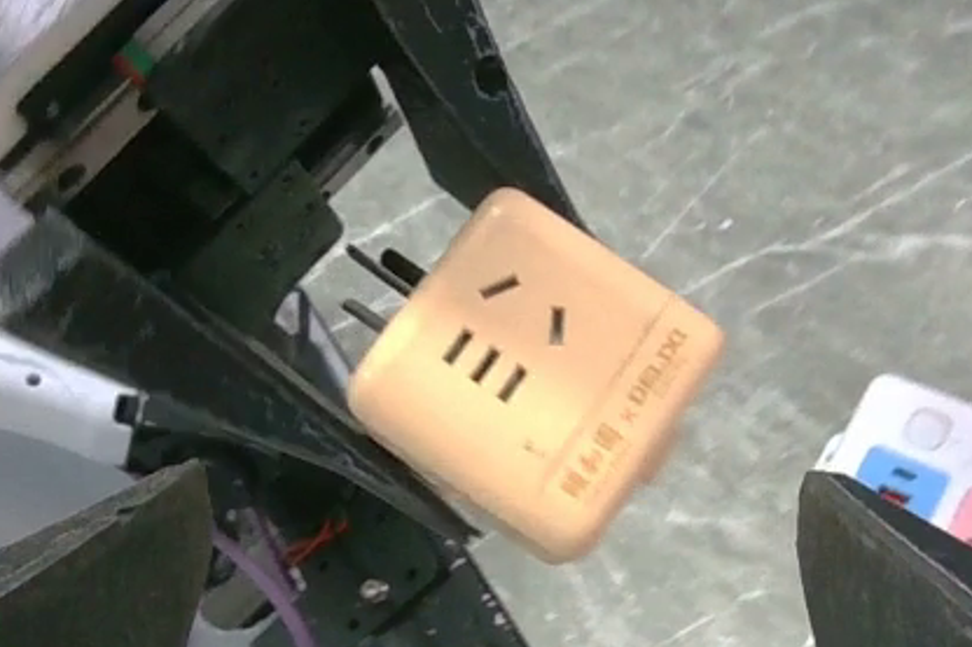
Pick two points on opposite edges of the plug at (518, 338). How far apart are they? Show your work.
Physical size ≈ 5.7 cm
Endpoints: (424, 472), (592, 236)
Apparent size = √((592 - 424)² + (472 - 236)²) = 290 px
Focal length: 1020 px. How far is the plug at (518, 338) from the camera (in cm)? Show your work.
Depth = focal length · physical size / apparent size = 1020 · 5.7 / 290 = 20.0 cm
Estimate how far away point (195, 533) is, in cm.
14.6
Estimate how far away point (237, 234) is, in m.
0.225
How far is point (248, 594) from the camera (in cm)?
54.7
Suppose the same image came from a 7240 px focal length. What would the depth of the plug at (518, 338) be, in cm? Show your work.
Depth = focal length · physical size / apparent size = 7240 · 5.7 / 290 = 142.3 cm
